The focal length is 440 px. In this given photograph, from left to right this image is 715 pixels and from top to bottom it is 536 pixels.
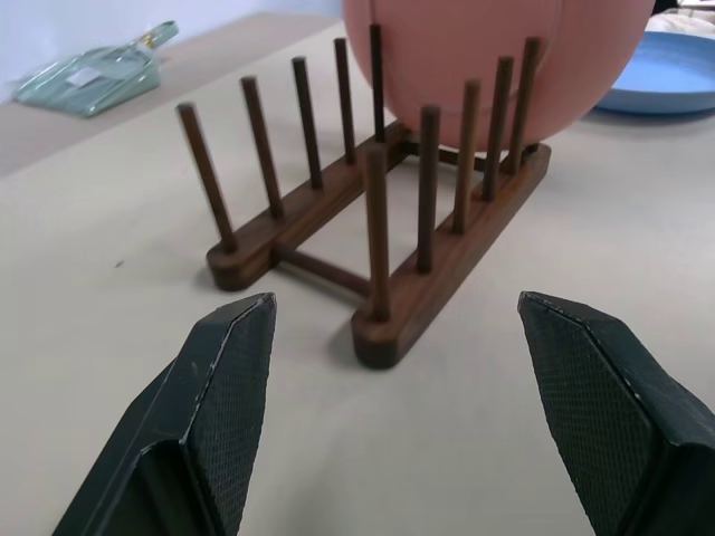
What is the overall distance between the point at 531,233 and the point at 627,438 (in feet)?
0.625

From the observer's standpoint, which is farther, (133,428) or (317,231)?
(317,231)

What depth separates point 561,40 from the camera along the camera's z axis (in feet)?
0.689

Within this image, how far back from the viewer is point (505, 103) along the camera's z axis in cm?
20.8

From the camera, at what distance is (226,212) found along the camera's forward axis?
0.659ft

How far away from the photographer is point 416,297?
0.181m

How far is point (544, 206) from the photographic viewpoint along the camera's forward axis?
260 millimetres

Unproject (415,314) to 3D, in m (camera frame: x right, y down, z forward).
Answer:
(0.023, 0.018, 0.176)

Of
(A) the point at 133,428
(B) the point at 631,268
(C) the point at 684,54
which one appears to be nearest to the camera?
(A) the point at 133,428

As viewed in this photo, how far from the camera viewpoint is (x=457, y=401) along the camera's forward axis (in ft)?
0.536

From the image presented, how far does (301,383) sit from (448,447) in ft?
0.198

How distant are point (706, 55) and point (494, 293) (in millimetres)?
373

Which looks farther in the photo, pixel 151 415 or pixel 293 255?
pixel 293 255

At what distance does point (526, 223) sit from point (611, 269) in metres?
0.051

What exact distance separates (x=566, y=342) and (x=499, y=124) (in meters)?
0.159

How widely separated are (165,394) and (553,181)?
0.901 ft

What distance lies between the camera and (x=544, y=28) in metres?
0.211

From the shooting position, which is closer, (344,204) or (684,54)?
(344,204)

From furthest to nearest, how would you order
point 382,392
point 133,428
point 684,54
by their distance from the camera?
point 684,54 → point 382,392 → point 133,428

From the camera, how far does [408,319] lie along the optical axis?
173 mm

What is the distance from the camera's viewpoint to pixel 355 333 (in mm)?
172

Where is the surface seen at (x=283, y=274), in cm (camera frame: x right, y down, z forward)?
(-3.8, 0.2, 22.5)

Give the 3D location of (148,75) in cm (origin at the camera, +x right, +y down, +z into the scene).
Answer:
(-22.7, -21.1, 47.2)
